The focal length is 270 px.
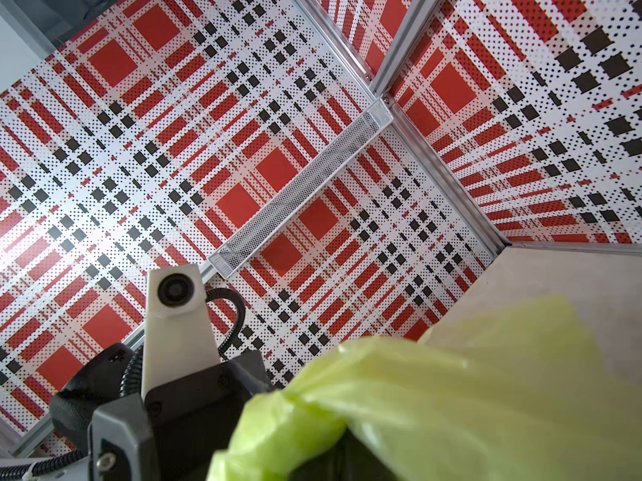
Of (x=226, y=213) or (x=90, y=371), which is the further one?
(x=226, y=213)

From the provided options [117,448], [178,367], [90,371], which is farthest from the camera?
[90,371]

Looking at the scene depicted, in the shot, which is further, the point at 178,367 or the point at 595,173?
the point at 595,173

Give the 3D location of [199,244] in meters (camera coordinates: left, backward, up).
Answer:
(0.267, -0.614, -0.008)

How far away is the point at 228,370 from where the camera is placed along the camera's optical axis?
18.9 cm

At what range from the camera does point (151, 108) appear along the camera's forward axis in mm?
602

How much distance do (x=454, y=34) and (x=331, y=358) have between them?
0.492 metres

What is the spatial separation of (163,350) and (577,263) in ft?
1.903

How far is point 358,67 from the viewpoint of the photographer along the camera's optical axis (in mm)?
608

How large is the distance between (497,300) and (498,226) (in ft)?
0.695

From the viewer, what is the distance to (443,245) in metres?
0.665

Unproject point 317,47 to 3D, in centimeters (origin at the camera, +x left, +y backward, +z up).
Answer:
(0.6, -62.7, 42.1)

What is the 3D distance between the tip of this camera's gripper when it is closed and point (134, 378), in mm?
213

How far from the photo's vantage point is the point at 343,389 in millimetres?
70

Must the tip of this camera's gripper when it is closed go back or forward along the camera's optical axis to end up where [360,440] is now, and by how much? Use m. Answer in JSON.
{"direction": "back", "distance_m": 0.034}

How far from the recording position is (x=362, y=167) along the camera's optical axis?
0.643 m

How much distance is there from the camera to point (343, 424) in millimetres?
65

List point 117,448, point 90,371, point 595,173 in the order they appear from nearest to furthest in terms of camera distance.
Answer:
point 117,448, point 90,371, point 595,173

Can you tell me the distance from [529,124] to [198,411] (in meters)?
0.536

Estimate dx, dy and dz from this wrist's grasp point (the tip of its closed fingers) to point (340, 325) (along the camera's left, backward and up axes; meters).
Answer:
(-0.042, -0.549, -0.139)

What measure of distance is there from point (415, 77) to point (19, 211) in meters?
0.837

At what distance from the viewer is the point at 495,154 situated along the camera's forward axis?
0.495 m

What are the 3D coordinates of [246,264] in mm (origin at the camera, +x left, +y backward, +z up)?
(166, -623, -50)

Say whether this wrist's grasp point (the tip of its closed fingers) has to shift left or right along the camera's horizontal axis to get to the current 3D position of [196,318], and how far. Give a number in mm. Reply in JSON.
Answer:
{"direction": "left", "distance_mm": 94}

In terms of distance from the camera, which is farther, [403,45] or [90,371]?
[403,45]

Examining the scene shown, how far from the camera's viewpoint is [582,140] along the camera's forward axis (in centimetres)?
35.9

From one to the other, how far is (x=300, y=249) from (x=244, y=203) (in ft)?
0.521
